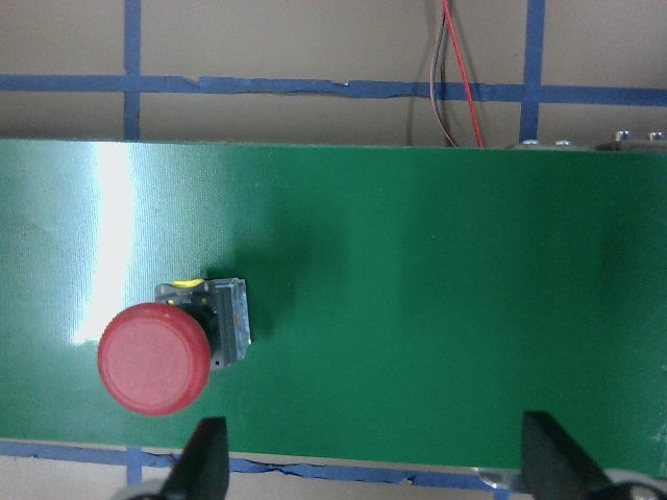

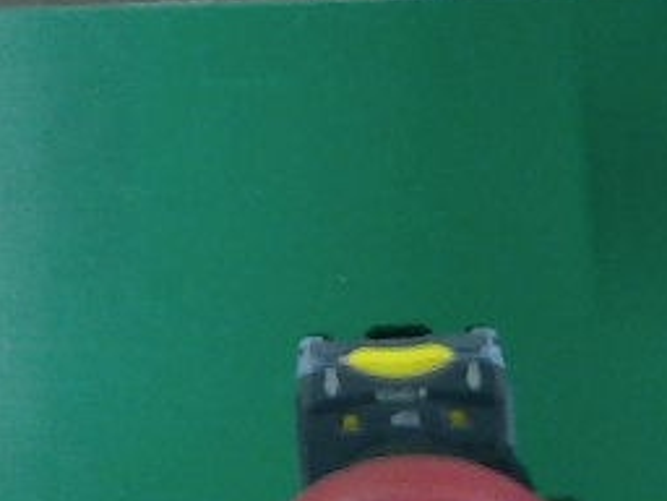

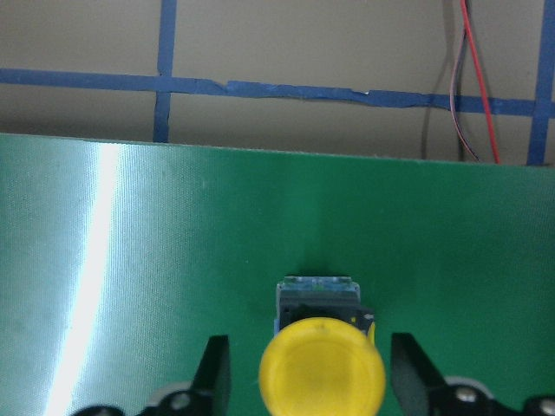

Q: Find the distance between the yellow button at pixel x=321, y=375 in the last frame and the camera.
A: Around 14.5 cm
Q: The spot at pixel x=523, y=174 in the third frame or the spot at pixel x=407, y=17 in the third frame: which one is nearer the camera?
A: The spot at pixel x=523, y=174 in the third frame
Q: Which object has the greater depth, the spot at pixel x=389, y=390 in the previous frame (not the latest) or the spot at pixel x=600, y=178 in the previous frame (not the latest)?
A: The spot at pixel x=600, y=178 in the previous frame (not the latest)
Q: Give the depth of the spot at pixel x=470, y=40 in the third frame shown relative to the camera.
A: Around 23.9 cm
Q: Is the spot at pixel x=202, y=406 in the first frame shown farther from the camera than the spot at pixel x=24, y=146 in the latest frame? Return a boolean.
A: True
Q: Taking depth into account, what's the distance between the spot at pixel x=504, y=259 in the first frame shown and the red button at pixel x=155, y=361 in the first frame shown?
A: Around 15.0 cm
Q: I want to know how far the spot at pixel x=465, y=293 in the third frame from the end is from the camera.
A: Around 21.9 cm
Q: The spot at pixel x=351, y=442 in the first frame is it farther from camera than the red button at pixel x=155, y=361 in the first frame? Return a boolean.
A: True
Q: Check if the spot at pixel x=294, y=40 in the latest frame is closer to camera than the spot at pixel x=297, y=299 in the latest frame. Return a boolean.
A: False
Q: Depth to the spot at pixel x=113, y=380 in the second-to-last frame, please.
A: Around 28.3 cm
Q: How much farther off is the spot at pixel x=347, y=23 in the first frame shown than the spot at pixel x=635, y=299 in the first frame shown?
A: Around 6.1 cm
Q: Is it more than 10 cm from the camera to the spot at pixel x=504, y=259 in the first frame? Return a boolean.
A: True
